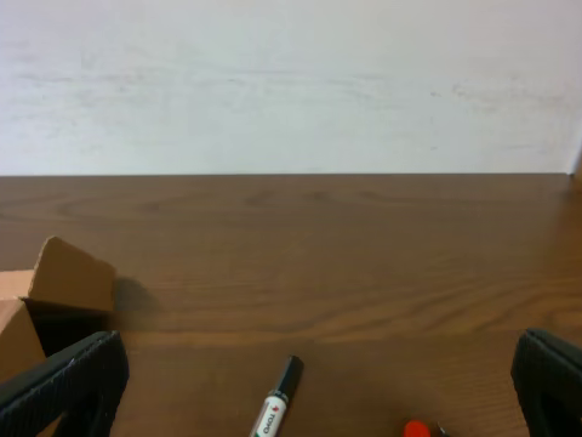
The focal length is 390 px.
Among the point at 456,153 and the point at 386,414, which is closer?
the point at 386,414

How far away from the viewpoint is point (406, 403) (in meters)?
0.277

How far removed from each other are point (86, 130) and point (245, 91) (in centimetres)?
22.2

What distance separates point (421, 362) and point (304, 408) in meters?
0.102

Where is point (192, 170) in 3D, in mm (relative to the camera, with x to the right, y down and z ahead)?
(-146, -71, 591)

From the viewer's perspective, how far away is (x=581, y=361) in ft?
0.230

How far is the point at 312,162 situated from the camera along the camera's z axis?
61.3 centimetres

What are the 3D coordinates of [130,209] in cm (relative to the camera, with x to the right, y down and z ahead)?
(-20.3, -1.2, 50.8)

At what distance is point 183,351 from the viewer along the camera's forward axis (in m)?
0.316

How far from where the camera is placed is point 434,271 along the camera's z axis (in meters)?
0.415

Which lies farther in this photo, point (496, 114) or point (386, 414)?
point (496, 114)

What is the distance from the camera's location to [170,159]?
1.891ft

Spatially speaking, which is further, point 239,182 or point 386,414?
point 239,182

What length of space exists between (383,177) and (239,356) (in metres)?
0.409

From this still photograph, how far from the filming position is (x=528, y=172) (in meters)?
0.668

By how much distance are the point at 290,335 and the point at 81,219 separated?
12.04 inches

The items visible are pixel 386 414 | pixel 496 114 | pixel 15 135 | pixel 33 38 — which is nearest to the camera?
pixel 386 414

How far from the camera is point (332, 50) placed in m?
0.534

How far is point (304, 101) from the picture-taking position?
56.5cm

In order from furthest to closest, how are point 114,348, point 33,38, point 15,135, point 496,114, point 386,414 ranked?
point 496,114 → point 15,135 → point 33,38 → point 386,414 → point 114,348

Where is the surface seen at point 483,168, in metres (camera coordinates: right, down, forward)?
(0.329, -0.086, 0.654)

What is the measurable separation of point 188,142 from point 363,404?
42.5 cm

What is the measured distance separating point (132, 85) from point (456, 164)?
1.659ft
